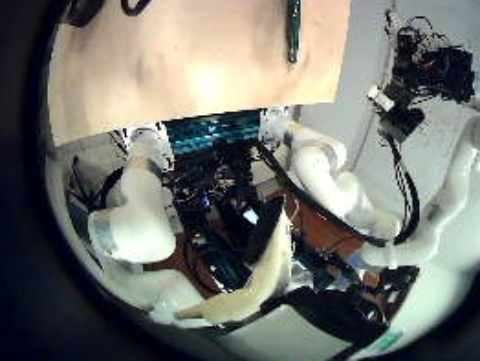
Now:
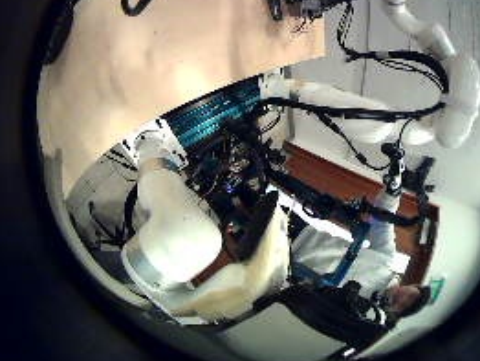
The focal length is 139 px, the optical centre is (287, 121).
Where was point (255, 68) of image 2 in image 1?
[261, 101]
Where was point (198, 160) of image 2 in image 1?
[184, 169]
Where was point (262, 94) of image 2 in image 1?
[262, 125]
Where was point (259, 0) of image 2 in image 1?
[278, 40]
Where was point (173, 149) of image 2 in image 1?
[164, 152]
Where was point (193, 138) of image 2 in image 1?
[185, 148]
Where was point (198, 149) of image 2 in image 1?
[187, 159]
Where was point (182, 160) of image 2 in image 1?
[169, 164]
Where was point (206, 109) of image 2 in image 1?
[204, 126]
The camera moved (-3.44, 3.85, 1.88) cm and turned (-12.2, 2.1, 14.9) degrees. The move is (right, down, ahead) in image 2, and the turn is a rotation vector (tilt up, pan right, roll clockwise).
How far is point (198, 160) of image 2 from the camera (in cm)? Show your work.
Match in image 1: (184, 169)
Lens distortion: too large to triangulate
Estimated depth ≈ 40.5 cm
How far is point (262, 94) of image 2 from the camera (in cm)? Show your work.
Match in image 1: (262, 125)
Lens distortion: small
Without the rotation = (262, 125) rotated by (12.2, -2.1, -14.9) degrees = (254, 103)
Disparity in y = 103 - 94 = 9 px, too small to triangulate
Estimated depth ≈ 51.2 cm
